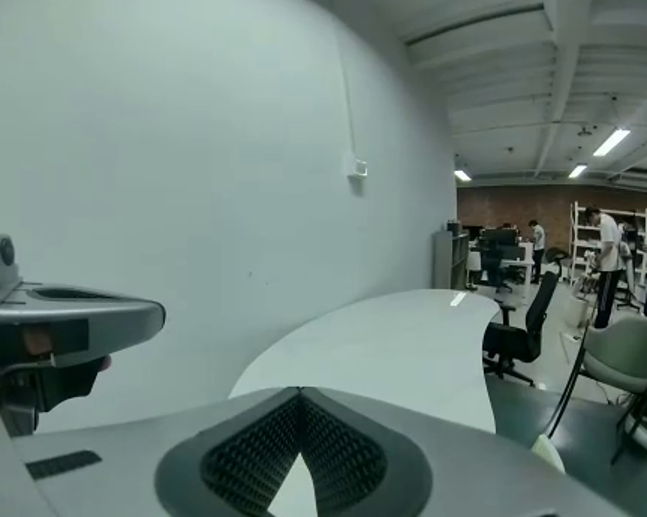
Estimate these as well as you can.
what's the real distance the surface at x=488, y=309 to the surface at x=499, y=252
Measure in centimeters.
I'd say 307.7 cm.
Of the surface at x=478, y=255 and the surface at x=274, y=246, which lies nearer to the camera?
I'd say the surface at x=274, y=246.
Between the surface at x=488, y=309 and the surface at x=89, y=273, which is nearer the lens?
The surface at x=89, y=273, it seems.
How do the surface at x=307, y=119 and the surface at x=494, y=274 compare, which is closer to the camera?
The surface at x=307, y=119 sits closer.
